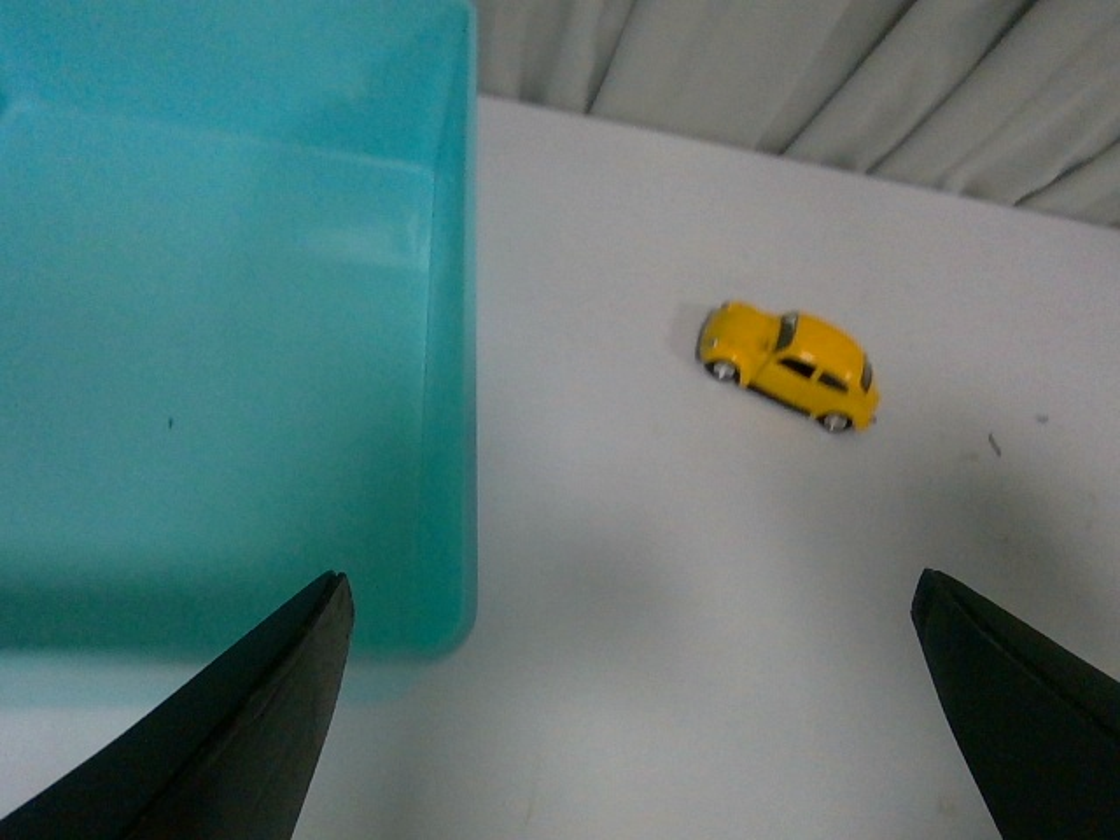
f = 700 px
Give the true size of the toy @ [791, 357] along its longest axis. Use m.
I'd guess 0.100 metres.

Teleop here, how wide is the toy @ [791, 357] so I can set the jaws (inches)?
Probably around 1.9 inches.

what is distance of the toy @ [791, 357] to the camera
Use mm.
Close to 369 millimetres.

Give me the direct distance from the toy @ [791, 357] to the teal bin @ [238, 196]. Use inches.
About 11.9 inches apart.

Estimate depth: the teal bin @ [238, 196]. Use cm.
Maybe 36.1 centimetres.

